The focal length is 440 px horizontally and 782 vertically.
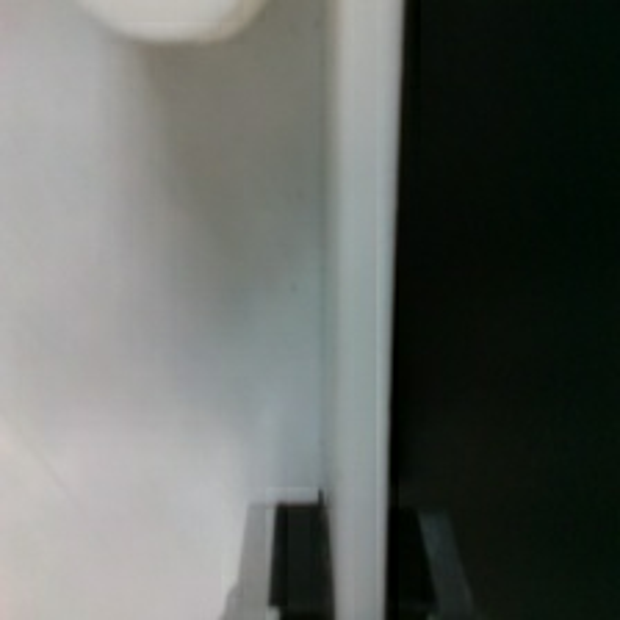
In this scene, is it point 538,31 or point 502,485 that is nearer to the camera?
point 538,31

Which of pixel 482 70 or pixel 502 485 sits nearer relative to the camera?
pixel 482 70

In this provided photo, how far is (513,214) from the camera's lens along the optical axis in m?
0.086

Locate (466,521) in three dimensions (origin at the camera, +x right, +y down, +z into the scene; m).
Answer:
(0.039, 0.031, 0.113)

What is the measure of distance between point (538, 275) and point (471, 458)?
3.3 cm

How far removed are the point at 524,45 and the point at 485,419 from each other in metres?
0.051

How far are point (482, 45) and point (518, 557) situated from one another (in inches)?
2.74

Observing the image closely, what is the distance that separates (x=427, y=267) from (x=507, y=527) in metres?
0.044

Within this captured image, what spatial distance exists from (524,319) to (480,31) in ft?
0.111

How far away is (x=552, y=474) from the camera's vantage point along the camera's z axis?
3.83 inches

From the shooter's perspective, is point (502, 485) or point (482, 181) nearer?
point (482, 181)

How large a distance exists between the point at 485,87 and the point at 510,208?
0.014 meters

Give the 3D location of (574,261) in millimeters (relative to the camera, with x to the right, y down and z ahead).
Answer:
(52, -5, 88)

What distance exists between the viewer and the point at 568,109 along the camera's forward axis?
0.083 m

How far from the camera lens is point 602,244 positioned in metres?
0.088

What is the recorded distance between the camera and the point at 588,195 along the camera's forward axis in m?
0.086

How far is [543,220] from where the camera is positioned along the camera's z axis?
0.283 feet

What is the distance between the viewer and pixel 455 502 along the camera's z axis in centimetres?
11.2

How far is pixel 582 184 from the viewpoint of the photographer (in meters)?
0.086

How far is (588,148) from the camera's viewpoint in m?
0.084

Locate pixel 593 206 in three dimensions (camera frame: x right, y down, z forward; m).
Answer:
(0.055, -0.011, 0.087)
